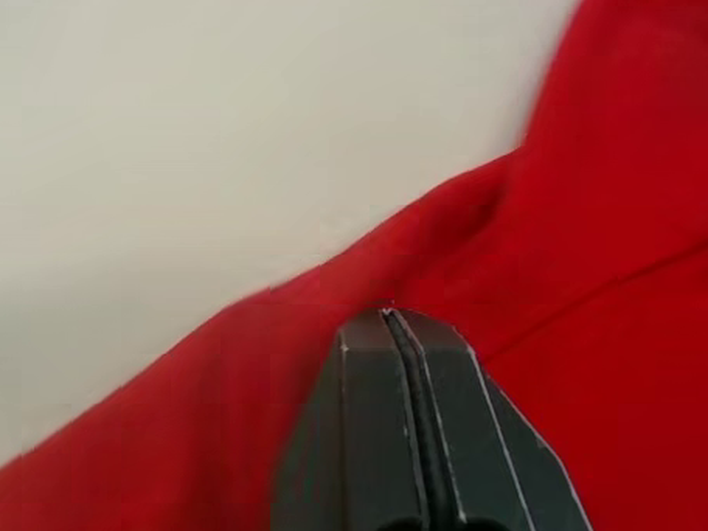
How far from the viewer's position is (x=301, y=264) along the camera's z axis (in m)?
0.109

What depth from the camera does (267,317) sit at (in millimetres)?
102

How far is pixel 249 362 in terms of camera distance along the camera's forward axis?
95mm

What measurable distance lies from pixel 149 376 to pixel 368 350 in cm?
4.2

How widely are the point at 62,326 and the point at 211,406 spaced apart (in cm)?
3.3

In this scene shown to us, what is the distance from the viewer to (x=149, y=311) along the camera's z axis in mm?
103

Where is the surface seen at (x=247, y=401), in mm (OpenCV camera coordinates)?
(-16, 20, 90)

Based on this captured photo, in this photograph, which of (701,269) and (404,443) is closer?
(404,443)

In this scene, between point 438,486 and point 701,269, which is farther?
point 701,269

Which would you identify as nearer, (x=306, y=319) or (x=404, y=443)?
(x=404, y=443)

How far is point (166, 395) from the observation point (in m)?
0.091

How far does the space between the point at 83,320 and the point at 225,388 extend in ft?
0.101

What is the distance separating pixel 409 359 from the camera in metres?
0.072

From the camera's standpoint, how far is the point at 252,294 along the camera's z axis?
10.5cm

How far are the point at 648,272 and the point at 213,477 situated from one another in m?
0.084

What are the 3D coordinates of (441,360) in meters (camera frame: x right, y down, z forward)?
(0.010, 0.011, 0.071)

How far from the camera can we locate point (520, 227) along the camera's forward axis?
0.376ft

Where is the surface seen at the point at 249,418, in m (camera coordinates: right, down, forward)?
(-0.015, 0.022, 0.089)

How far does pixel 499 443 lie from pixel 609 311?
55mm

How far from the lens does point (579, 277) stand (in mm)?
111
